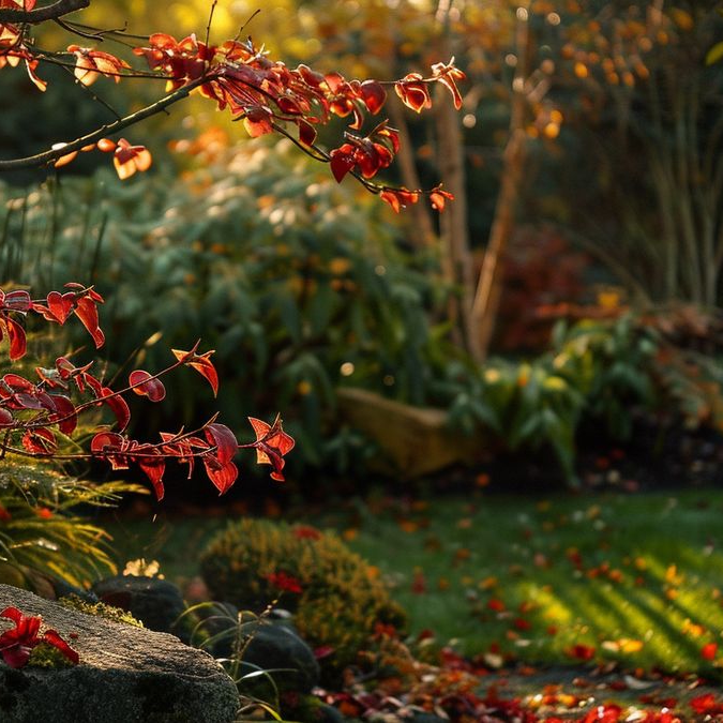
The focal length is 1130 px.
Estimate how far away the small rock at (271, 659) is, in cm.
349.4
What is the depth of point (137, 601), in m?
3.467
